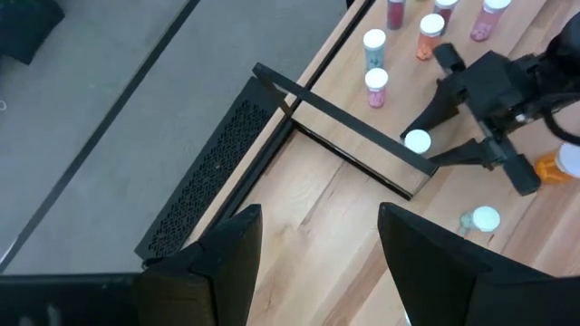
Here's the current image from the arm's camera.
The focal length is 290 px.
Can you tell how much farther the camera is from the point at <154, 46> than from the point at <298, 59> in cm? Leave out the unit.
28.0
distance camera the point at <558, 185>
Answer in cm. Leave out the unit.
36.0
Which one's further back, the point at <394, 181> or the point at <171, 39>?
point at <171, 39>
